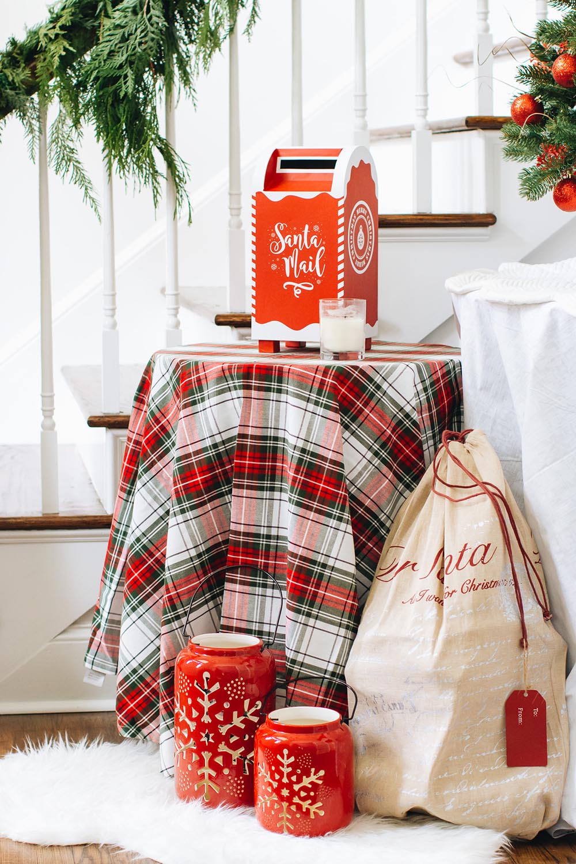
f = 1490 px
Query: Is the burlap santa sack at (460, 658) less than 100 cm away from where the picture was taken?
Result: no
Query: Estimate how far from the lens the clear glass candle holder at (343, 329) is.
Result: roughly 252.4 cm
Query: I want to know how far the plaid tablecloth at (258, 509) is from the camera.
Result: roughly 252.3 cm
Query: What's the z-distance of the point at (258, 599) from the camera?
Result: roughly 255.3 cm
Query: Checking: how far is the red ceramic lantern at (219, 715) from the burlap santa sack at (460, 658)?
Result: roughly 41.1 cm
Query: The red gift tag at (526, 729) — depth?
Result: roughly 237.4 cm
